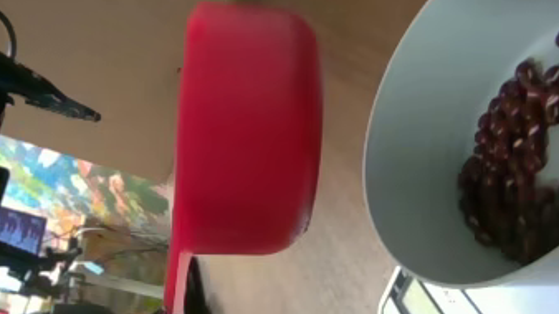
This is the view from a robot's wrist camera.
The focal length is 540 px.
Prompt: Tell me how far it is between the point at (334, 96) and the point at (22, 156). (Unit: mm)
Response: Roughly 2500mm.

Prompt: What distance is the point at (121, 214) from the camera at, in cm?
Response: Roughly 283.8cm.

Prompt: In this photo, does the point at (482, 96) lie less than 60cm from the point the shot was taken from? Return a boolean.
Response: True

